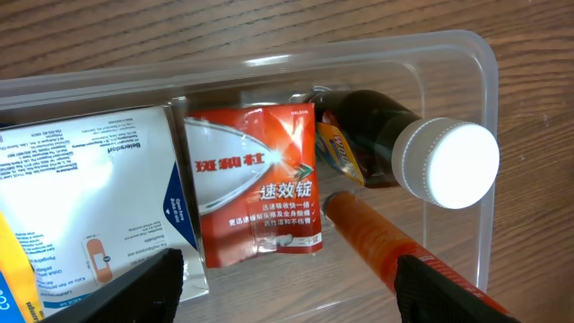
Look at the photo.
[request] In gripper-forward terms, how far away is the red packet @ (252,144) from the tips? [centimeters] Round it. Just the number.
[reply] 7
[request] left or right of the gripper, the red packet?
[reply] left
[request] Shift needed to aim at the container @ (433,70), excluding any forward motion? [centimeters] Round it.
[reply] right 11, up 4
[request] From the fingertips, how far forward (along the gripper axis) is the container? [centimeters] Round it. Just the number.
[reply] 15
